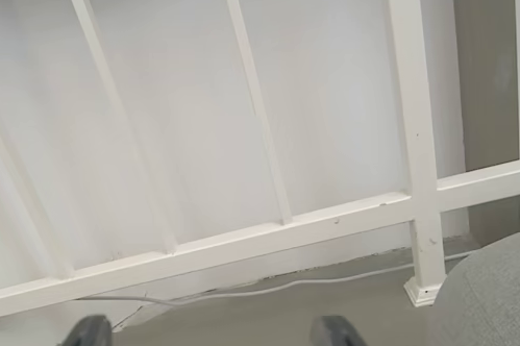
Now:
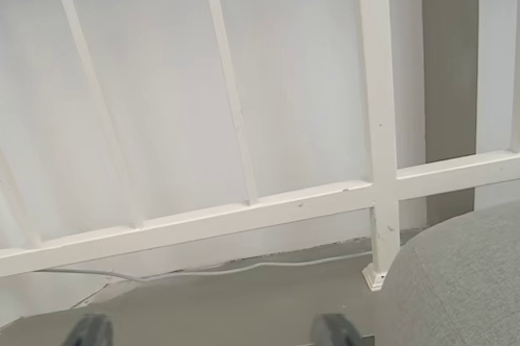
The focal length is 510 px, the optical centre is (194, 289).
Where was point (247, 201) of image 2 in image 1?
[280, 221]
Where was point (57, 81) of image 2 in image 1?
[84, 109]
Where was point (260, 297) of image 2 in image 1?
[298, 317]
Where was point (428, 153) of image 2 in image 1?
[469, 161]
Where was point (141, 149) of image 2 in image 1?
[169, 171]
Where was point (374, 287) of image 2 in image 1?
[418, 302]
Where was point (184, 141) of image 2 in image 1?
[213, 160]
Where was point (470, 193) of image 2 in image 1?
[516, 201]
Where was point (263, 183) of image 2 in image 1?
[295, 199]
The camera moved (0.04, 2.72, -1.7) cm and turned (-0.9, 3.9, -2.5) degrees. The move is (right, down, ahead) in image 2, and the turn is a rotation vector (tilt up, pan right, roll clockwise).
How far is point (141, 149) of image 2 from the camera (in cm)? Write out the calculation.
Match in image 1: (169, 171)
Lens distortion: small
With the camera's turn undone = (169, 171) rotated by (0.9, -3.9, 2.5) degrees = (139, 160)
Parallax in y = 160 − 149 = 11 px
Pixels from centre = 160 − 289 = -129 px
Depth = (focal length × move down − pixels from centre × move ahead) / parallax = (510 × 2.72 − (-129) × (-1.7)) / 11 = (1387.2 − 219.3) / 11 = 1167.9 / 11 = 106.2 cm
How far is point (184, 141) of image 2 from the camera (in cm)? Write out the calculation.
Match in image 1: (213, 160)
Lens distortion: small
With the camera's turn undone = (213, 160) rotated by (0.9, -3.9, 2.5) degrees = (184, 152)
Parallax in y = 152 − 141 = 11 px
Pixels from centre = 152 − 289 = -137 px
Depth = (focal length × move down − pixels from centre × move ahead) / parallax = (510 × 2.72 − (-137) × (-1.7)) / 11 = (1387.2 − 232.9) / 11 = 1154.3 / 11 = 104.9 cm
